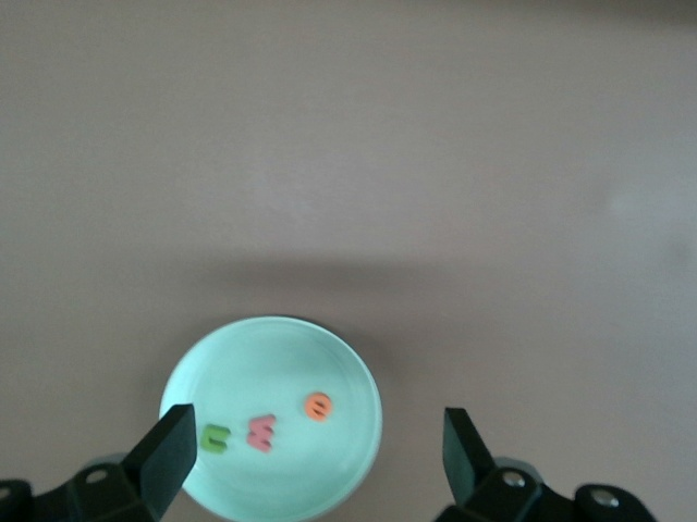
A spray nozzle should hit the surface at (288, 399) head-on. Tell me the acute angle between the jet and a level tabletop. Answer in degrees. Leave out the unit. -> 90
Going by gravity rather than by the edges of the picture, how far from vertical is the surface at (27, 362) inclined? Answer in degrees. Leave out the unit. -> 90
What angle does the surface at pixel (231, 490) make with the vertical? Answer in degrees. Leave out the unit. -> 62
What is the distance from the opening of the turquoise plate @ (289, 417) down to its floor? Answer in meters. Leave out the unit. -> 0.022
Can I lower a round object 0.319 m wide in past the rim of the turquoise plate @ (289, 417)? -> no
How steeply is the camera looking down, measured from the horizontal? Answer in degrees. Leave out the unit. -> 84
